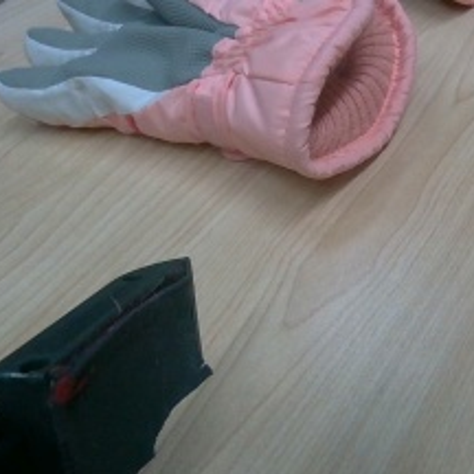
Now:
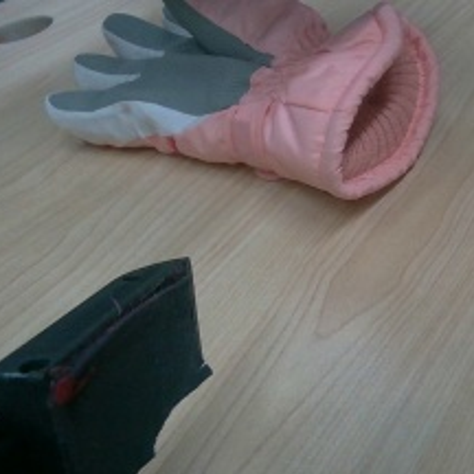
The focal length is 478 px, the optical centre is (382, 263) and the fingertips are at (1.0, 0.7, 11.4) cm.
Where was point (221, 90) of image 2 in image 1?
[182, 64]
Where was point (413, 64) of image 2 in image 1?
[387, 35]
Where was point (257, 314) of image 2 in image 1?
[221, 303]
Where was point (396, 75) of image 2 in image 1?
[368, 46]
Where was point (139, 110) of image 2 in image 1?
[94, 87]
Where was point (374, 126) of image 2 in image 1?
[344, 100]
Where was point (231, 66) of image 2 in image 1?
[192, 38]
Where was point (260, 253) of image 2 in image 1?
[225, 238]
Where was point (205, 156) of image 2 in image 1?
[167, 136]
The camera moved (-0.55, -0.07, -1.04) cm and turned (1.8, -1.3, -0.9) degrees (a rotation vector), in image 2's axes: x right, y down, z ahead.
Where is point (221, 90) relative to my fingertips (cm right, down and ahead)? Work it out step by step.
Match in image 1: (182, 64)
Lens distortion: small
Corrected for the turn = (182, 64) rotated by (-1.8, 1.3, 0.9) degrees = (200, 80)
Parallax in x = 200 − 221 = -21 px
Pixels from centre = 200 − 382 = -182 px
Depth = (focal length × move right − pixels from centre × move ahead) / parallax = (478 × (-0.55) − (-182) × (-1.04)) / (-21) = (-262.9 − 189.28) / (-21) = -452.18 / (-21) = 21.5 cm
Right of the camera = (x − centre x) × depth / focal length = (221 − 382) × 21.5 / 478 = -7.2 cm
Down from the camera = (y − centre y) × depth / focal length = (90 − 263) × 21.5 / 478 = -7.8 cm
Offset = (right, down, depth) − fingertips = (-7.2, -7.8, 21.5) − (1.0, 0.7, 11.4) = (-8.2, -8.5, 10.1) cm
Would closing now pinch that exact spot? no
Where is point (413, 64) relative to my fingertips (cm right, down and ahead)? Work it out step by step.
Match in image 1: (387, 35)
Lens distortion: small
Corrected for the turn = (387, 35) rotated by (-1.8, 1.3, 0.9) degrees = (401, 53)
Parallax in x = 401 − 413 = -12 px
Pixels from centre = 401 − 382 = 19 px
Depth = (focal length × move right − pixels from centre × move ahead) / parallax = (478 × (-0.55) − 19 × (-1.04)) / (-12) = (-262.9 − (-19.76)) / (-12) = -243.14 / (-12) = 20.3 cm
Right of the camera = (x − centre x) × depth / focal length = (413 − 382) × 20.3 / 478 = 1.3 cm
Down from the camera = (y − centre y) × depth / focal length = (64 − 263) × 20.3 / 478 = -8.5 cm
Offset = (right, down, depth) − fingertips = (1.3, -8.5, 20.3) − (1.0, 0.7, 11.4) = (0.3, -9.2, 8.9) cm
Would closing now pinch that exact spot? no
